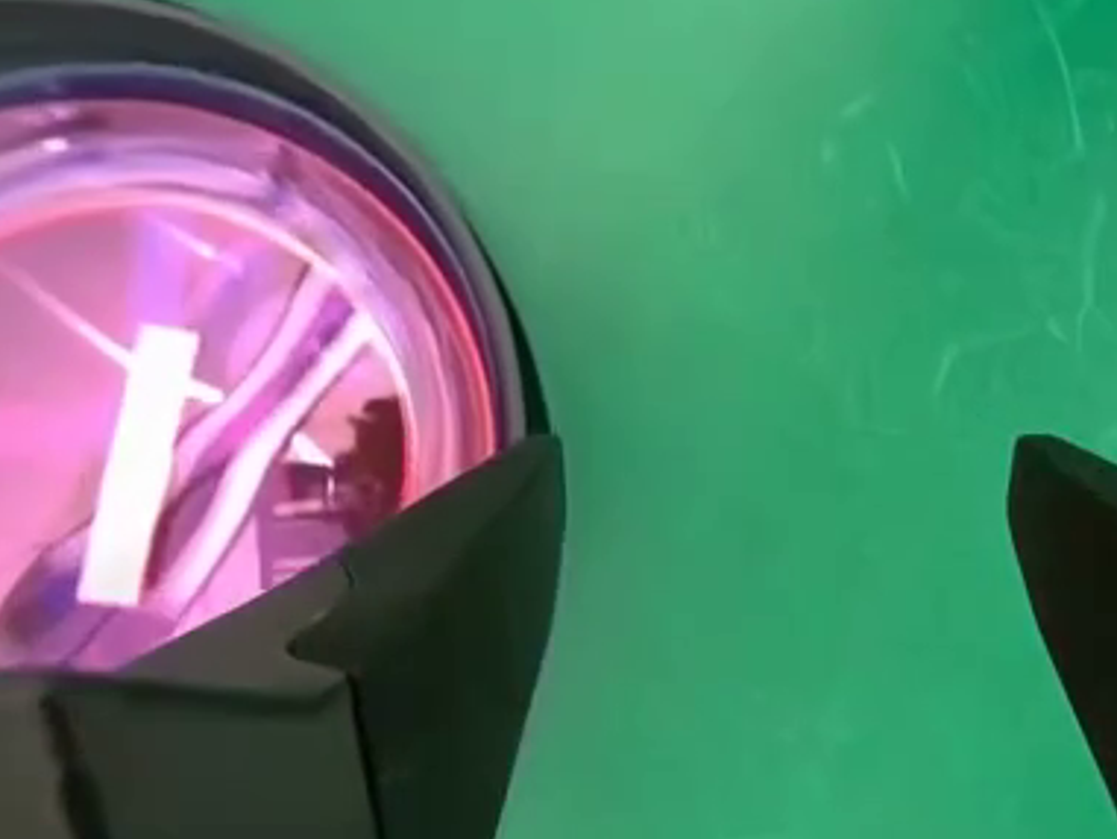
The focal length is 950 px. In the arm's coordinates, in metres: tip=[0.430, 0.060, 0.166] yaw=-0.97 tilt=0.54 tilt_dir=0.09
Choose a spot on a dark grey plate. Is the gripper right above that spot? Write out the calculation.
Dark grey plate: pixel (279, 80)
Where the gripper would land: (576, 465)
Offset right in the image ≈ -0.077 m
Offset up in the image ≈ 0.090 m
Image right, in the arm's axes = (cos(yaw), sin(yaw)) = (cos(-0.97), sin(-0.97)) = (0.565, -0.825)
Image up, in the arm's axes = (-sin(yaw), cos(yaw)) = (0.825, 0.565)
Move = offset right × image right + offset up × image up = -0.077 × (0.565, -0.825) + 0.090 × (0.825, 0.565) = (0.031, 0.114) m
New position = tip + move = (0.430, 0.060) + (0.031, 0.114) = (0.461, 0.174) m
Length of the move = √(0.031² + 0.114²) = 0.118 m
Lined up (within 0.02 m)? 0.118 ≥ 0.02, so no
